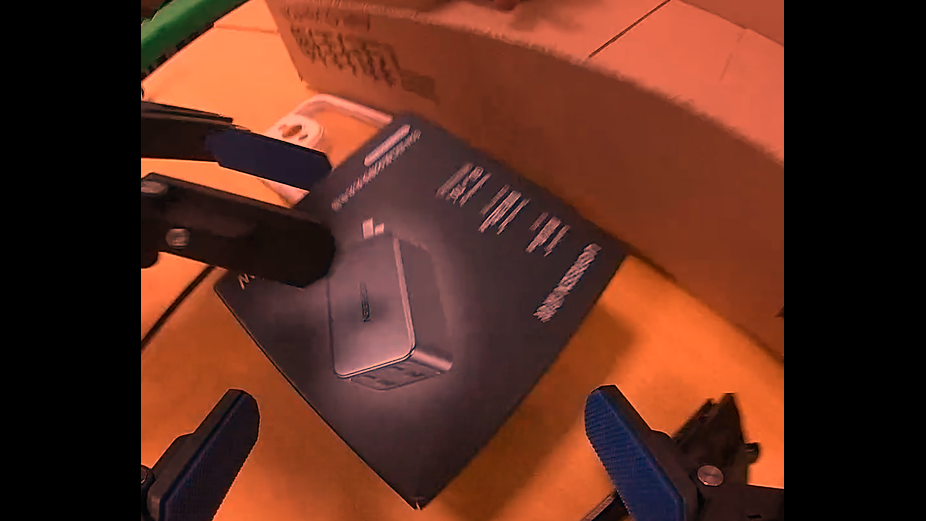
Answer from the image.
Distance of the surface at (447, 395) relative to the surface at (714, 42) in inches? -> 13.5 in
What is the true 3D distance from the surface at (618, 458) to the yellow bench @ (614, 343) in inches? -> 2.6 in
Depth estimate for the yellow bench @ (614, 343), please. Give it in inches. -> 5.7 in
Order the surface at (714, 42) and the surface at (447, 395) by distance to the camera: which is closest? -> the surface at (447, 395)
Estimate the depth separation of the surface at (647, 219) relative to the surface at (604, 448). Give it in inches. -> 1.6 in
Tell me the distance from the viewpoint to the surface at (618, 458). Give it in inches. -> 3.4 in
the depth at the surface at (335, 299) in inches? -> 4.2 in
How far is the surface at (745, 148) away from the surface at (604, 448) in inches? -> 3.4 in
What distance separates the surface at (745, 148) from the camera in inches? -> 3.3 in
